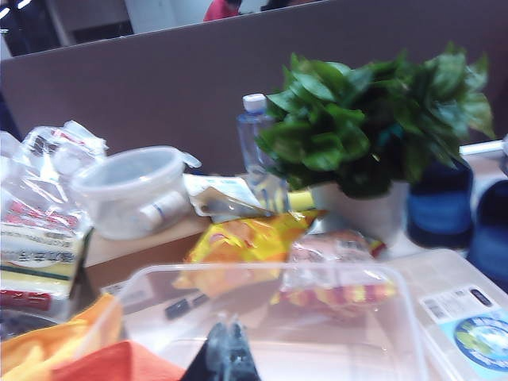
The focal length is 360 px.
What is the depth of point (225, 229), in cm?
46.6
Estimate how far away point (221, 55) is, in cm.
63.0
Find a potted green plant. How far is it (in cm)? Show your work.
Pixel: (373, 131)
Opposite edges: (266, 152), (462, 140)
Size in pixels = √((462 - 266)² + (152 - 140)²) = 196 px
Real size ≈ 22.4 cm
Distance from the camera = focal length × real size / size in pixels = 360 × 22.4 / 196 = 41.1 cm
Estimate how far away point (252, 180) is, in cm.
59.1
